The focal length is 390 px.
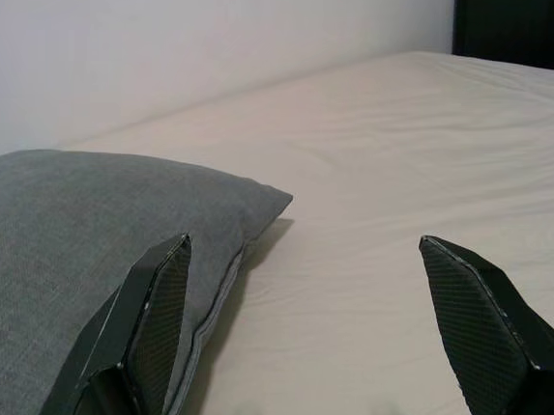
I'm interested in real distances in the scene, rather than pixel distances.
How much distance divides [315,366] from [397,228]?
0.173 m

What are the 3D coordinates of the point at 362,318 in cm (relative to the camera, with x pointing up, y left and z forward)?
(-7.8, -5.9, 27.8)

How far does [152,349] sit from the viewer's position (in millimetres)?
79

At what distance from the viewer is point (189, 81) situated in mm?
831

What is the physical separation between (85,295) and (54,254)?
35 millimetres

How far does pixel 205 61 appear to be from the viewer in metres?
0.824

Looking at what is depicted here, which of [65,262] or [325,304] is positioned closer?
[65,262]

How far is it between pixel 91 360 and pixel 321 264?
0.281 m

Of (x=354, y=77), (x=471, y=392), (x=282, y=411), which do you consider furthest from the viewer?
(x=354, y=77)

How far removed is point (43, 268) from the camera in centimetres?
22.3

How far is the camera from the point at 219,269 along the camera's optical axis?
0.283 m

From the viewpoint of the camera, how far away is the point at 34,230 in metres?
0.241

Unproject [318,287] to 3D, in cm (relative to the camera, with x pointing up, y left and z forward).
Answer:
(-6.3, -3.3, 31.5)

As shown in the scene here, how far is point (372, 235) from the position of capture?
36.8cm

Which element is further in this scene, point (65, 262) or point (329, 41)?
point (329, 41)

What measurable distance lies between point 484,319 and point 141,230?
23.0 centimetres

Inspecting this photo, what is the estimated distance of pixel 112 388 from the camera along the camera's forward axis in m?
0.068

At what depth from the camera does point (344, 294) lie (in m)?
0.302

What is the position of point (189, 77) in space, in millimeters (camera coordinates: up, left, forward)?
(278, 188, 827)

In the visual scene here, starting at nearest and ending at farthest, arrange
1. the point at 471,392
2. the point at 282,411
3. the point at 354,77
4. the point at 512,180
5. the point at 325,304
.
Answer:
the point at 471,392
the point at 282,411
the point at 325,304
the point at 512,180
the point at 354,77

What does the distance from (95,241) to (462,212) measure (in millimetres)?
323

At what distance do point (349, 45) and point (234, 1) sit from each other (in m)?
0.284

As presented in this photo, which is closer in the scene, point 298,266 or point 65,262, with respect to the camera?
point 65,262
